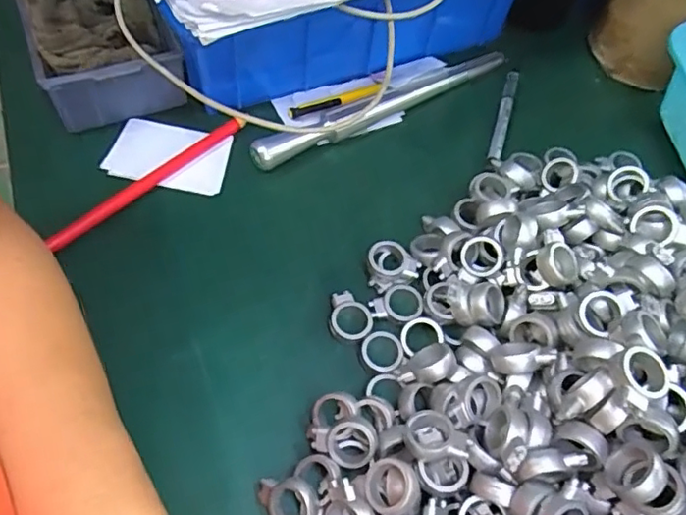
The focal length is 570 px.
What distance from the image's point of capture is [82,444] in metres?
0.229

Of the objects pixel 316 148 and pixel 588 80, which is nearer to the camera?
pixel 316 148

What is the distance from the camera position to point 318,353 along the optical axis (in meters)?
0.355

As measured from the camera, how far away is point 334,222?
1.299 ft

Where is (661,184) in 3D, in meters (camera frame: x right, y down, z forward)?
(0.208, -0.048, 0.376)

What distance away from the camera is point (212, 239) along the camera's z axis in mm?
385

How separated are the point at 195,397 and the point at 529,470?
0.186 metres

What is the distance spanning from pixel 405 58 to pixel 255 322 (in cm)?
25.4

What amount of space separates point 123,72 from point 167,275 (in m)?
0.144

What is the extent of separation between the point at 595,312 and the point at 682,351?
0.170 ft

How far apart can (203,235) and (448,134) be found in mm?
204

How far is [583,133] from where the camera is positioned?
0.485 meters

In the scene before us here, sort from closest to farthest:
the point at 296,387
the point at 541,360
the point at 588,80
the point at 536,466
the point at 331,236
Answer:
1. the point at 536,466
2. the point at 541,360
3. the point at 296,387
4. the point at 331,236
5. the point at 588,80

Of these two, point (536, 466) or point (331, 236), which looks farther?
point (331, 236)

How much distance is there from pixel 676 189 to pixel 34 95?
44.7cm

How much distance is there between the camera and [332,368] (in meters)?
0.350

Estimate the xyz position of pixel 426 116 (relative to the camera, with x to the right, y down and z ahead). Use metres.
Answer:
(0.067, -0.113, 0.461)

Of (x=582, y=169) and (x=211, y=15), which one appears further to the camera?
(x=582, y=169)

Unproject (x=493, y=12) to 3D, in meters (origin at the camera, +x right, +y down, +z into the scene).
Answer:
(0.124, -0.202, 0.474)

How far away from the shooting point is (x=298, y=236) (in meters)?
0.391

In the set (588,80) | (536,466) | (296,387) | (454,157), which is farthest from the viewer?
(588,80)

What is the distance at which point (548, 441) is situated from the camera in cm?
28.2

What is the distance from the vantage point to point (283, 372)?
1.140 ft
